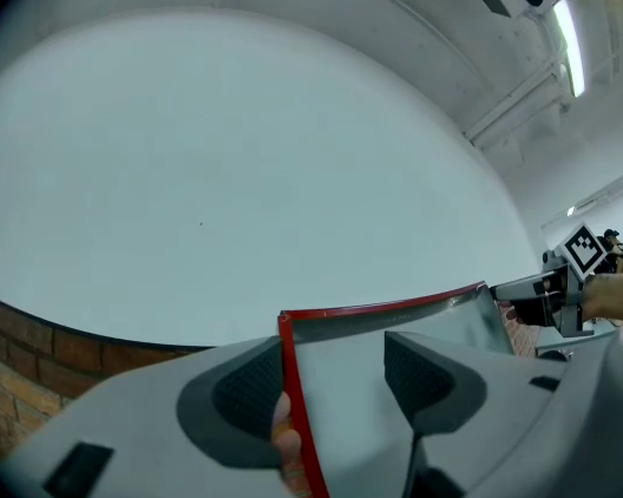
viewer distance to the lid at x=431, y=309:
18.4 centimeters
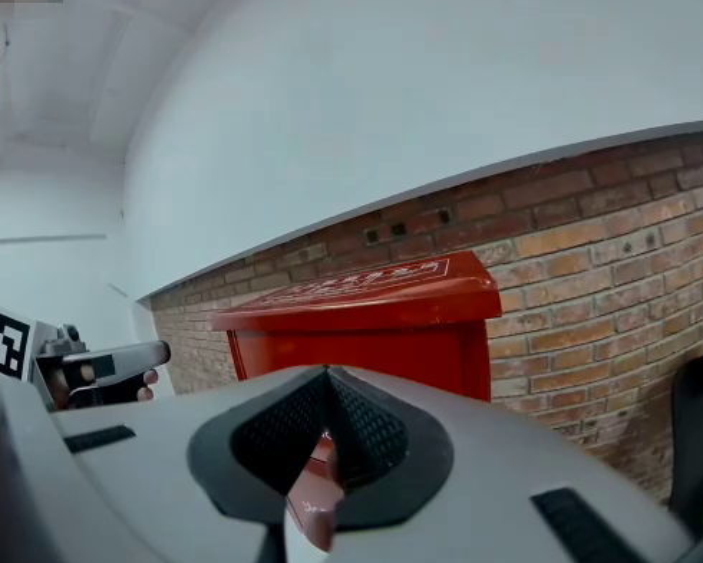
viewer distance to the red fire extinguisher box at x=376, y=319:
17.5 centimeters
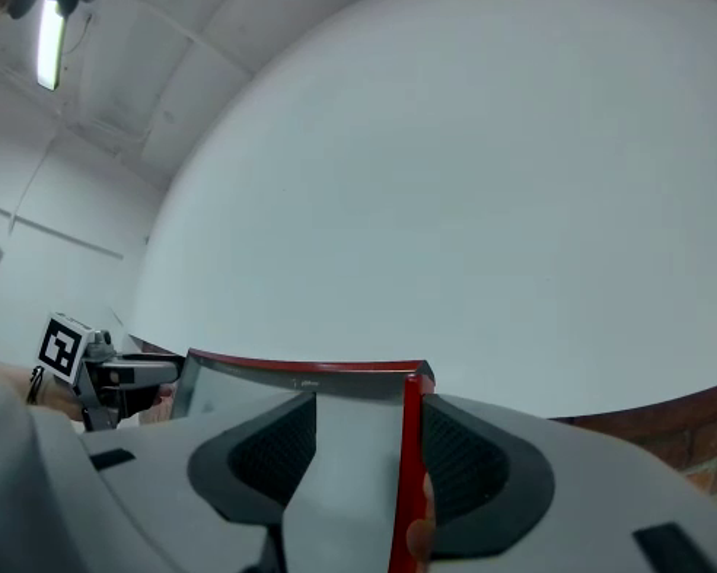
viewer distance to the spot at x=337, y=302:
21.2 centimeters
